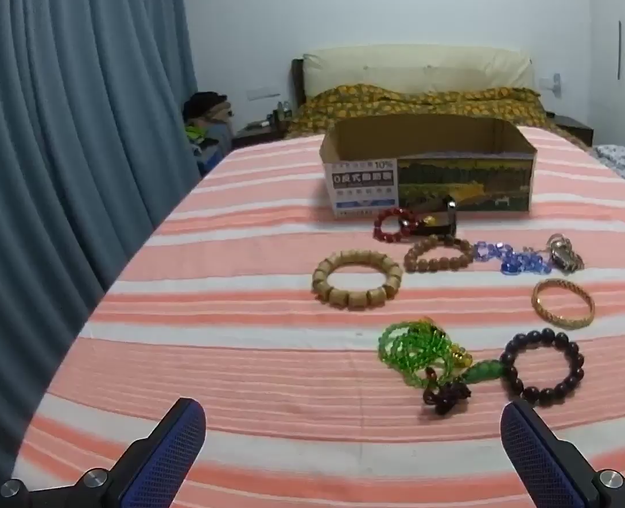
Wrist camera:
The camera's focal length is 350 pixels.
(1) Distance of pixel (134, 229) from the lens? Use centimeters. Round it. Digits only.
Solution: 168
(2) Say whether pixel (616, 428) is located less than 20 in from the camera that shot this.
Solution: Yep
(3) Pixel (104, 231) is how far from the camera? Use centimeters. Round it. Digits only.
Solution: 145
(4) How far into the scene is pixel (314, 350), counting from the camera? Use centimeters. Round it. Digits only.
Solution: 29
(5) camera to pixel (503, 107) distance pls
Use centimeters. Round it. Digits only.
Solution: 195
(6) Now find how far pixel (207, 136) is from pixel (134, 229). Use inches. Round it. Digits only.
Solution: 37
